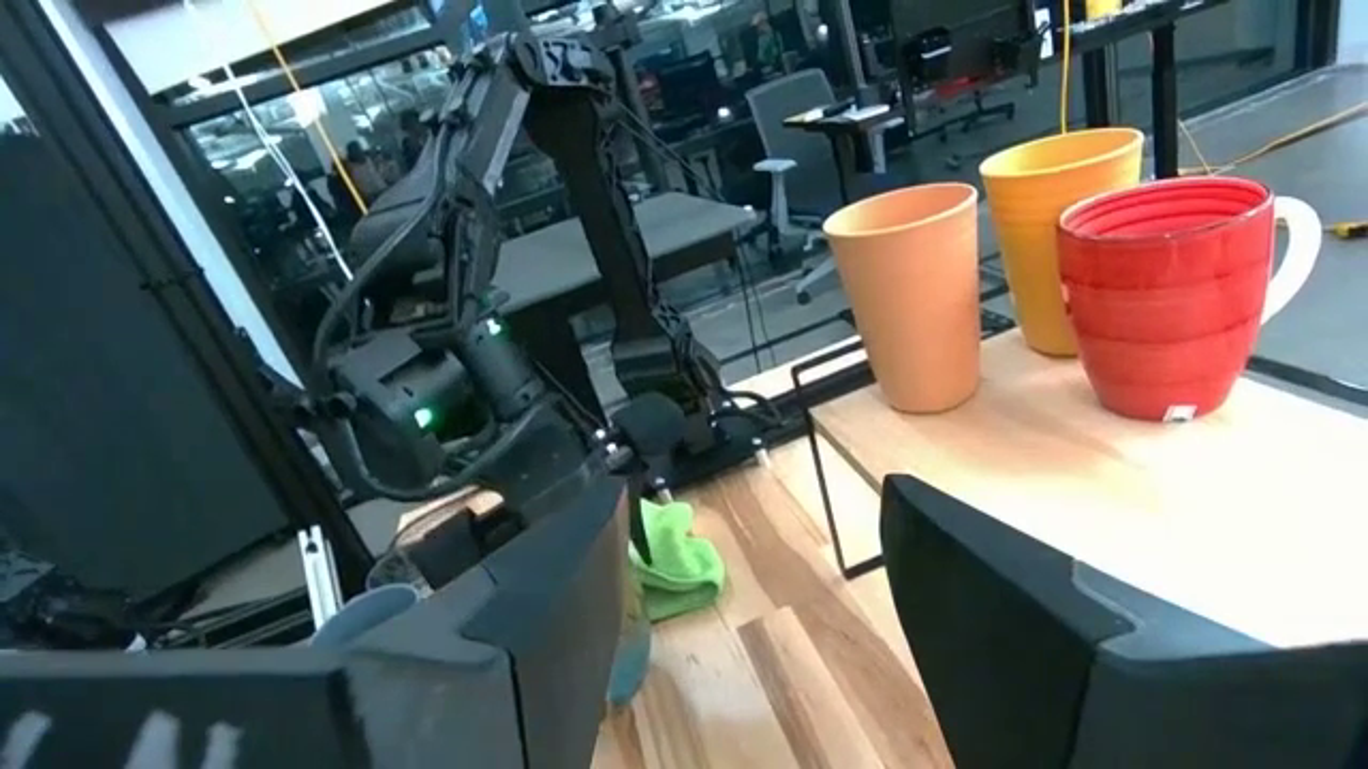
- Need the tan cup at [905, 233]'s length.
- 137 millimeters end to end.
- Would the tan cup at [905, 233] make it through a 30 millimeters-wide passage? Reply YES or NO.
- NO
- Depth check: which is nearer the camera, the red mug at [1166, 242] or the green cloth at [680, 575]?
- Going with the red mug.
- Estimate the distance from the camera to the handle.
- Approximately 345 millimeters.
